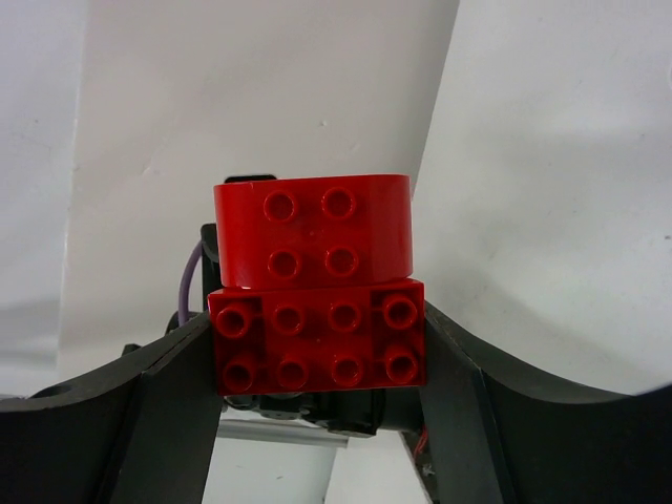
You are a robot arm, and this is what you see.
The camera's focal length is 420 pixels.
distance camera to the surface at 193,222 = 27.1 inches
camera depth of the surface at 481,433 = 3.0 inches
depth reading for the surface at 111,194 = 25.7 inches
the surface at 280,105-the surface at 521,302 closer to camera = The surface at 521,302
